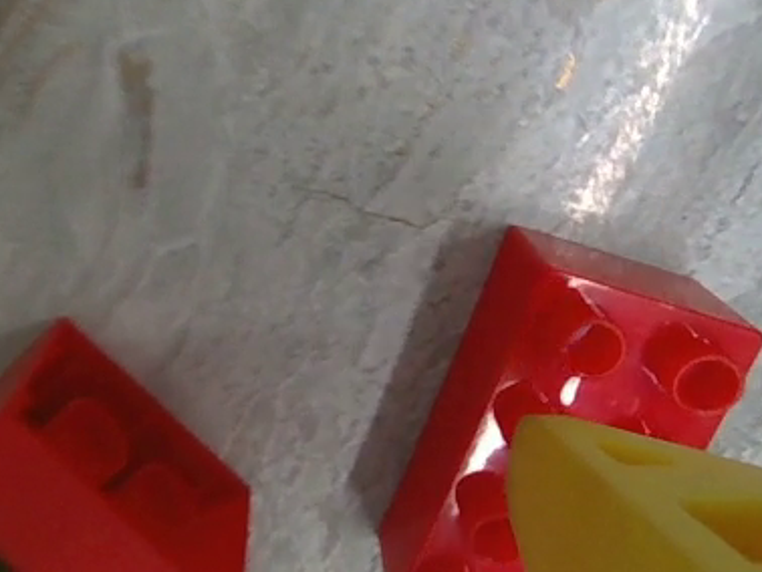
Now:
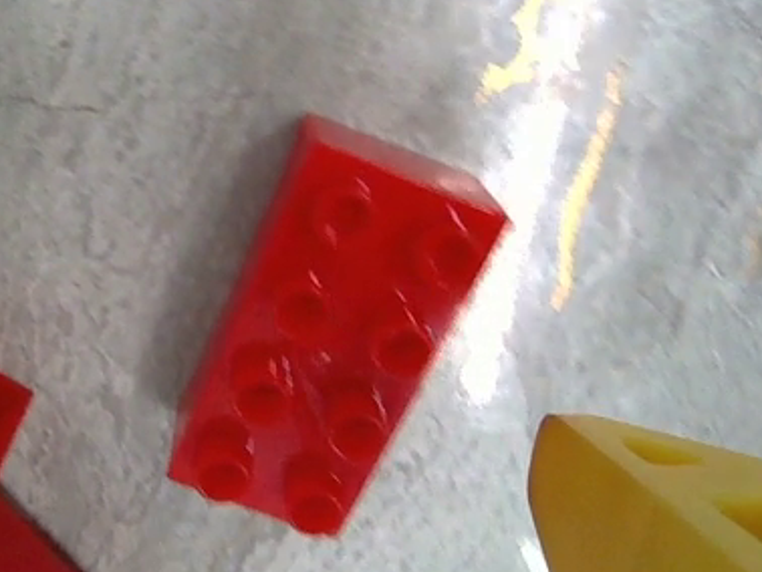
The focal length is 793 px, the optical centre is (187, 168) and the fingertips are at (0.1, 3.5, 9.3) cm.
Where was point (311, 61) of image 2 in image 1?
[650, 223]
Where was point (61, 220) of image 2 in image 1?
[338, 324]
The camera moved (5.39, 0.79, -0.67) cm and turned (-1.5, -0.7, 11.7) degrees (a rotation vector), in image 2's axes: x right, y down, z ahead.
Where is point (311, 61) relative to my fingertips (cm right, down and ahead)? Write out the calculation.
Same point in image 1: (650, 223)
Lens distortion: small
Without the rotation = (650, 223) rotated by (1.5, 0.7, -11.7) degrees = (663, 106)
Disparity in x = 663 - 311 = 352 px
Pixels from centre = 663 - 187 = 476 px
Depth = (focal length * move right - pixels from centre * move ahead) / disparity = (793 * 5.39 - 476 * (-0.67)) / 352 = (4274.27 - (-318.92)) / 352 = 4593.19 / 352 = 13.0 cm
Right of the camera = (x - centre x) * depth / focal length = (311 - 187) * 13.0 / 793 = 2.0 cm
Down from the camera = (y - centre y) * depth / focal length = (61 - 168) * 13.0 / 793 = -1.8 cm
From the fingertips = (right, down, depth) - fingertips = (2.0, -1.8, 13.0) - (0.1, 3.5, 9.3) = (1.9, -5.3, 3.7) cm
Is that point where the fingertips would close? no
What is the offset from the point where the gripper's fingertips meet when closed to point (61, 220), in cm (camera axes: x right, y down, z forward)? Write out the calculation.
Same point in image 1: (338, 324)
Lens distortion: small
Without the rotation = (338, 324) rotated by (1.5, 0.7, -11.7) degrees = (374, 268)
Disparity in x = 374 - 61 = 313 px
Pixels from centre = 374 - 187 = 187 px
Depth = (focal length * move right - pixels from centre * move ahead) / disparity = (793 * 5.39 - 187 * (-0.67)) / 313 = (4274.27 - (-125.29)) / 313 = 4399.56 / 313 = 14.1 cm
Right of the camera = (x - centre x) * depth / focal length = (61 - 187) * 14.1 / 793 = -2.2 cm
Down from the camera = (y - centre y) * depth / focal length = (220 - 168) * 14.1 / 793 = 0.9 cm
From the fingertips = (right, down, depth) - fingertips = (-2.2, 0.9, 14.1) - (0.1, 3.5, 9.3) = (-2.3, -2.6, 4.8) cm
Is that point where the fingertips would close? no
